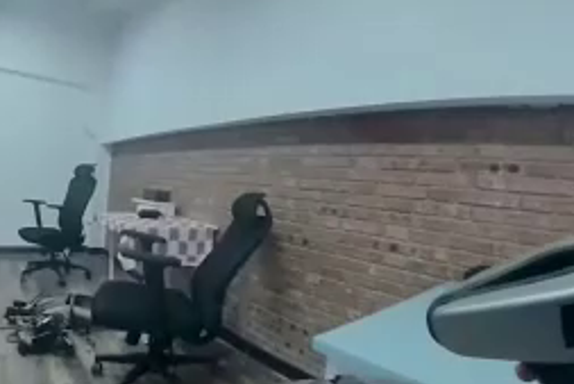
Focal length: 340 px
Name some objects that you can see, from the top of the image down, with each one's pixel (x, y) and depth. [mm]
checkered tablecloth: [187, 239]; 2089 mm
black office chair: [57, 244]; 2759 mm

